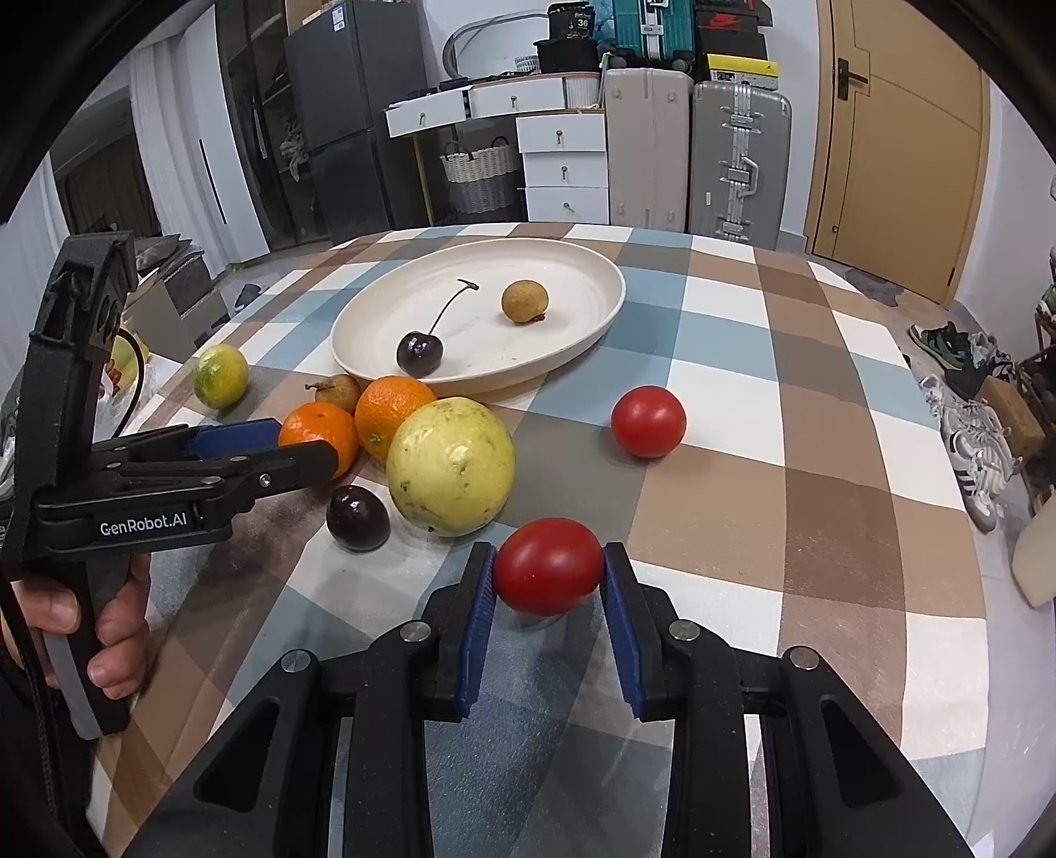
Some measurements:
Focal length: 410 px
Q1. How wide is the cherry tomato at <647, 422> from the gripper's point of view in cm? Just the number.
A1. 3.7

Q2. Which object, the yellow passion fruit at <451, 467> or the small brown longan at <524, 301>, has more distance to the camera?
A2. small brown longan

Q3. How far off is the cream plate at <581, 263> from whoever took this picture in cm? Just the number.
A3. 32.7

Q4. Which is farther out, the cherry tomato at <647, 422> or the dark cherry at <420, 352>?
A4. dark cherry

